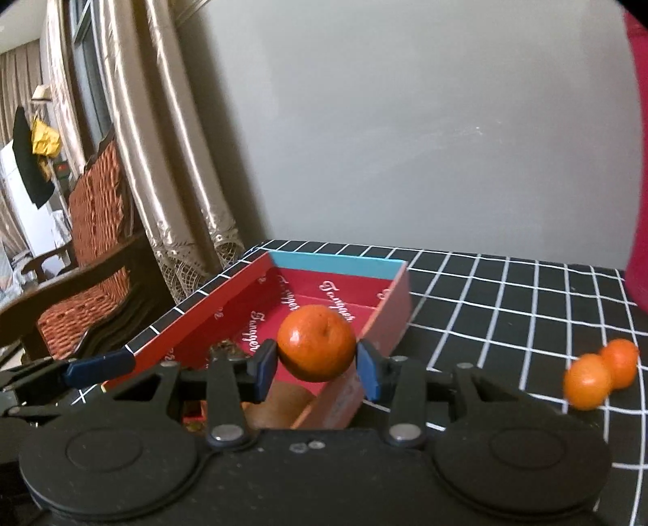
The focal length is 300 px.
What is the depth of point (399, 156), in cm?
38.3
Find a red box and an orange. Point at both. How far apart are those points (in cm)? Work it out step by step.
Red box: at (244, 307), depth ≈ 32.4 cm
Orange: at (316, 340), depth ≈ 12.9 cm
Gap in the image plane ≈ 7.9 cm
Depth gap = 32.4 - 12.9 = 19.5 cm
Straight-line distance = √(gap in the image plane² + depth gap²) = √(7.9² + 19.5²) = 21.0 cm
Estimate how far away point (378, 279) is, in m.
0.281
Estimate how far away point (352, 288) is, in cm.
30.7
